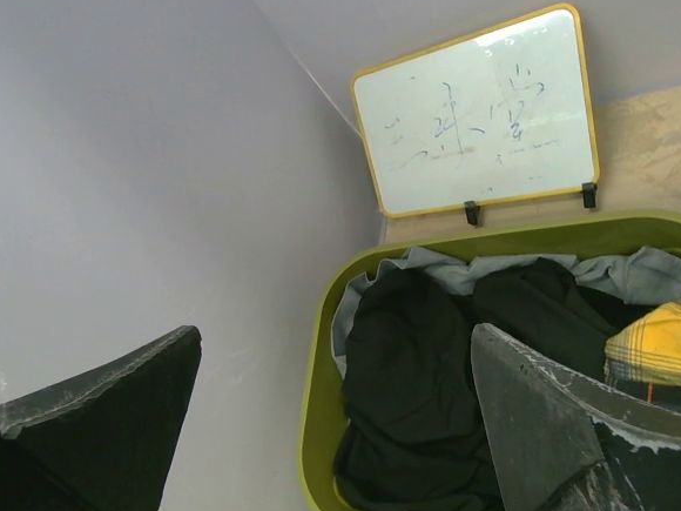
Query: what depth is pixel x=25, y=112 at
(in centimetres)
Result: 34.6 centimetres
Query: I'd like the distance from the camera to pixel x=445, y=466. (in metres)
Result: 0.420 metres
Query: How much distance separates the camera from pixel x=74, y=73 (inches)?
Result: 14.9 inches
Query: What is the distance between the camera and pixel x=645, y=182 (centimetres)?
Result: 53.0 centimetres
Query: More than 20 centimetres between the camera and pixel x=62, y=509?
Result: no
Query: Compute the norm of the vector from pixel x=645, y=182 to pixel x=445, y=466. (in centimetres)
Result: 40.7 centimetres
